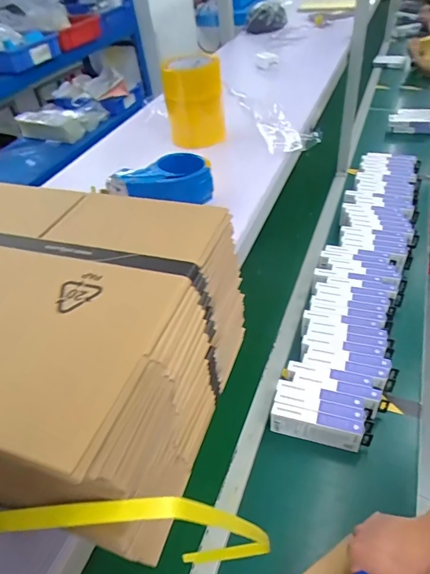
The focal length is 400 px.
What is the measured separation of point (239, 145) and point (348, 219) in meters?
0.567

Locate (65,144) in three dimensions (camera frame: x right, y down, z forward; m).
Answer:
(-0.755, -0.715, 2.051)

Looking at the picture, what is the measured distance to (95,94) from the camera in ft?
7.305

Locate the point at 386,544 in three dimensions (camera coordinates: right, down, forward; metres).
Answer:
(0.196, 0.293, 0.434)

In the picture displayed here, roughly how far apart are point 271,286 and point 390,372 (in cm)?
51.3

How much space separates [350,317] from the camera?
93.1 centimetres

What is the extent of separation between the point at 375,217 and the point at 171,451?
111.7 cm

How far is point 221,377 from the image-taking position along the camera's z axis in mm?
405

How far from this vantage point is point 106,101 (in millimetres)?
2238

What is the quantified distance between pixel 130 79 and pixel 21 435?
2.666 metres

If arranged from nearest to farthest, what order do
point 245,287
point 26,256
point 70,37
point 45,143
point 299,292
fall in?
point 26,256, point 299,292, point 245,287, point 70,37, point 45,143

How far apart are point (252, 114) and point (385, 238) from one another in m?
0.591

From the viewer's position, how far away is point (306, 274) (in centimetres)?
113.2

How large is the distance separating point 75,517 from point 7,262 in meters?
0.178

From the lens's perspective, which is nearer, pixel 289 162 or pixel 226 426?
pixel 289 162

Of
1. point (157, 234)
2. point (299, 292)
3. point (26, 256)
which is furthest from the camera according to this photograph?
point (299, 292)

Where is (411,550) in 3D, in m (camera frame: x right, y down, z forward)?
(0.217, 0.292, 0.421)

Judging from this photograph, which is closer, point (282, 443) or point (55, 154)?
point (282, 443)

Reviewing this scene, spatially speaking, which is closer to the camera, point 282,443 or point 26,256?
point 26,256

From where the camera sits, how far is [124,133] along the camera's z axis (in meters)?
0.930

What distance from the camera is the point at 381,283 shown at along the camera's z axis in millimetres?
1003

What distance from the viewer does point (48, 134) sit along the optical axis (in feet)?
6.762

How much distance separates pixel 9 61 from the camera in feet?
5.380
